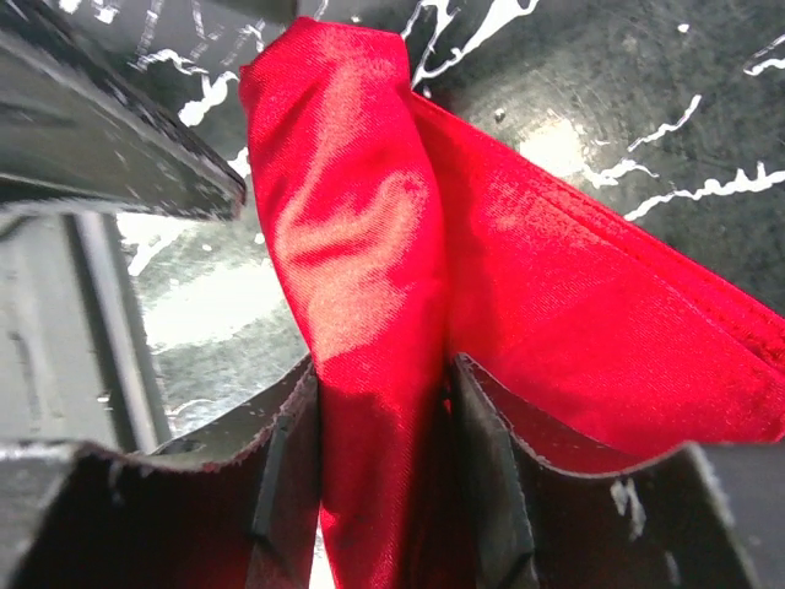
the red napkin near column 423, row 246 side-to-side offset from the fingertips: 0.9cm right
